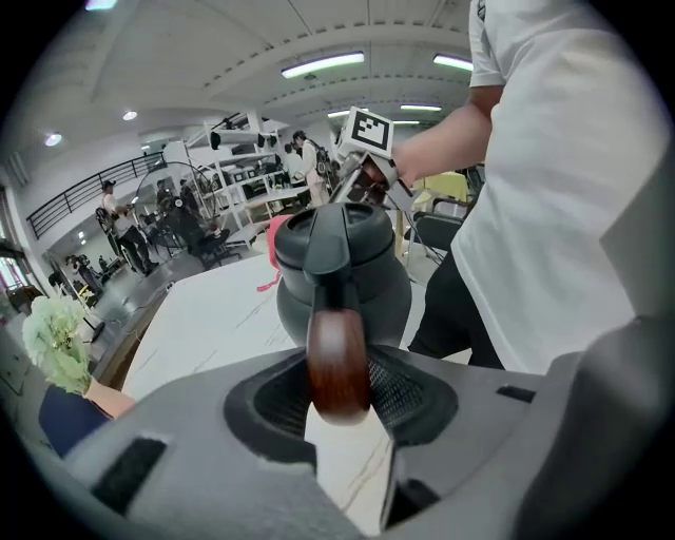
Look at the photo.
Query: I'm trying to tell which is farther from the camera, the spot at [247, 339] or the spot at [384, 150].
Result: the spot at [247, 339]
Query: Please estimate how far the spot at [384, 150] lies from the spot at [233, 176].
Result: 2.944 m
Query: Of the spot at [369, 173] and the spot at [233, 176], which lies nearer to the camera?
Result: the spot at [369, 173]
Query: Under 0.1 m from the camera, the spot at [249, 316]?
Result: no
